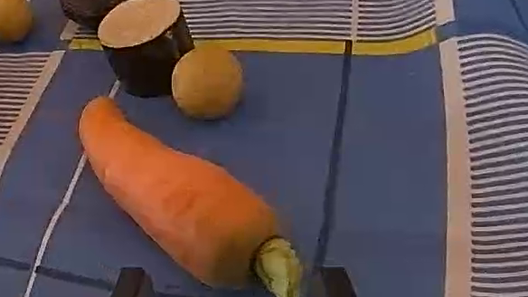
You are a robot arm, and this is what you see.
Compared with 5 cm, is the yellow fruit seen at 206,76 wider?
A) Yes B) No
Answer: B
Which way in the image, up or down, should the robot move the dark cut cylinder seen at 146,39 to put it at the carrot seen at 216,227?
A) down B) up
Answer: A
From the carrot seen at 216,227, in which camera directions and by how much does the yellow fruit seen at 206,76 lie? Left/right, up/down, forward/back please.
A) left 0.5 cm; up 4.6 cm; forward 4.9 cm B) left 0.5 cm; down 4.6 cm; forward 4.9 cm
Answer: A
